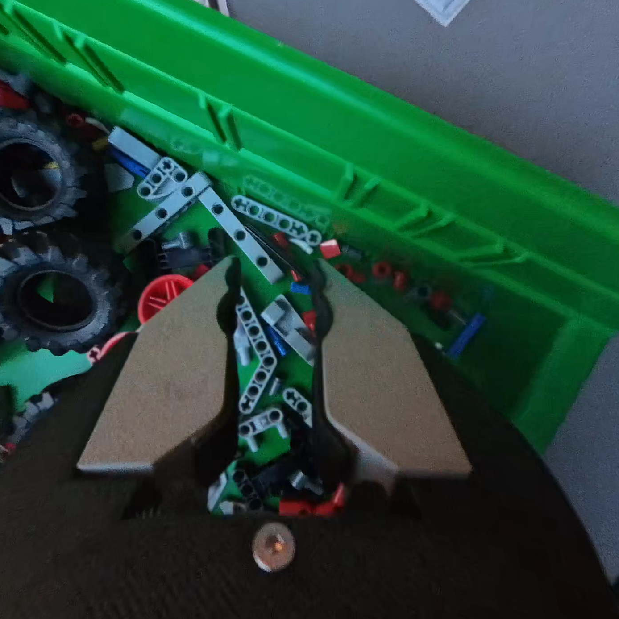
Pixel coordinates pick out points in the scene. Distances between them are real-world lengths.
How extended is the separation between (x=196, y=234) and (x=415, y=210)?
109 mm

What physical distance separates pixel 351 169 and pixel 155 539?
9.3cm

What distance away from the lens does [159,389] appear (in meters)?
0.076

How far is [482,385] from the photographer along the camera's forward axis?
167mm

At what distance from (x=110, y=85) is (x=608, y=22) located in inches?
8.84

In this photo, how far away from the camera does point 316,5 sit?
0.558ft

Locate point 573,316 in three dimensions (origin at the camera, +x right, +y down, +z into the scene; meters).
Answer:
(0.089, 0.002, 0.131)

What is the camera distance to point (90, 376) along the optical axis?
0.077 meters

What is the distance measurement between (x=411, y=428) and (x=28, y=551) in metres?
0.066

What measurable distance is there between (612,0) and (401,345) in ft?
0.693

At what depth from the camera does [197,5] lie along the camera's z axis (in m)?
0.071

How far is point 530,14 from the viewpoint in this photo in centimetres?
17.5

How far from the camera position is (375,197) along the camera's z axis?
111 mm

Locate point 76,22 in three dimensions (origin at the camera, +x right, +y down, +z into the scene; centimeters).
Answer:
(-6.3, -7.7, 8.8)

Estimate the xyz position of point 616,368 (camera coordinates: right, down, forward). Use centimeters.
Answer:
(14.8, 2.8, 19.1)

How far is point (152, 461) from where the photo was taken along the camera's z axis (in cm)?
6.3

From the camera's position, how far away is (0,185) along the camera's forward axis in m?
0.141

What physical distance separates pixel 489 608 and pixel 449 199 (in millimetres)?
81
